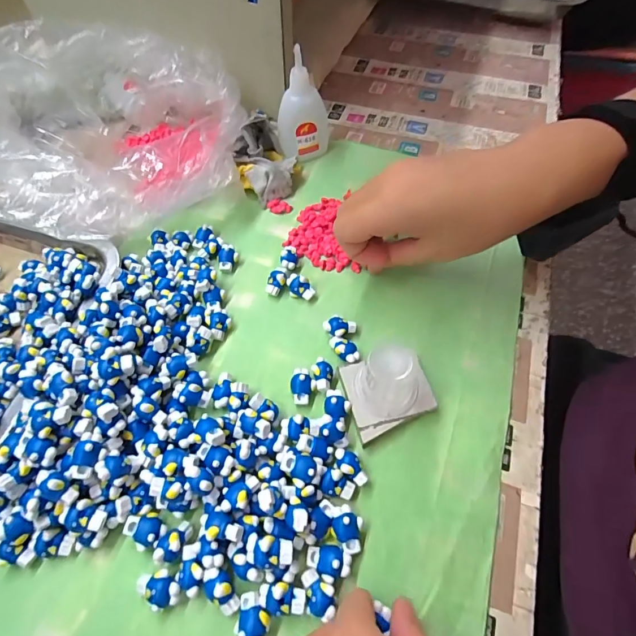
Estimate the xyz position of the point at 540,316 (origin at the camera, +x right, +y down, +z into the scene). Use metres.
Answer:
(0.152, -0.003, 0.289)

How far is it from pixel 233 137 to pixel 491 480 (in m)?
0.319

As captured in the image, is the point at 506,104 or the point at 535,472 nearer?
the point at 535,472

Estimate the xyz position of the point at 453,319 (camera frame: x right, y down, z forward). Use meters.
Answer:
(0.093, 0.000, 0.290)

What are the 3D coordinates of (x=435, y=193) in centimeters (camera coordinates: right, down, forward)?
(6.6, -7.1, 23.0)

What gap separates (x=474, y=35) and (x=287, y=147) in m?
0.290

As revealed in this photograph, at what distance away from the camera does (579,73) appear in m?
0.747

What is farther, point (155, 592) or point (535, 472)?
point (535, 472)

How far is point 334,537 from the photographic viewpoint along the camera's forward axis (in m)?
0.220

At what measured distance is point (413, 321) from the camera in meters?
0.291

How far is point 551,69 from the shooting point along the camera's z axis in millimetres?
430

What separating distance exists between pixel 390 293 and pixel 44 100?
0.377 metres

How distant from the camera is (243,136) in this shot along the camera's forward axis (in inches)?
13.66

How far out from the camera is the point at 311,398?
0.259m

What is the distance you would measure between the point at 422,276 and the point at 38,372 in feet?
0.845

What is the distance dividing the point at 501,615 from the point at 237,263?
10.20 inches

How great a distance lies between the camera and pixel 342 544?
0.716 ft

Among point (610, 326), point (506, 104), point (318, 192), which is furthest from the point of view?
point (610, 326)

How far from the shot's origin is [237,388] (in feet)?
0.825

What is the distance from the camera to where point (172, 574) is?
21.2 cm

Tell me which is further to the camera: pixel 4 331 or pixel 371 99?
pixel 371 99

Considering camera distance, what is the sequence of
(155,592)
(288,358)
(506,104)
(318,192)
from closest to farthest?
(155,592) → (288,358) → (318,192) → (506,104)

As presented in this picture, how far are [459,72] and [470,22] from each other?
0.104m
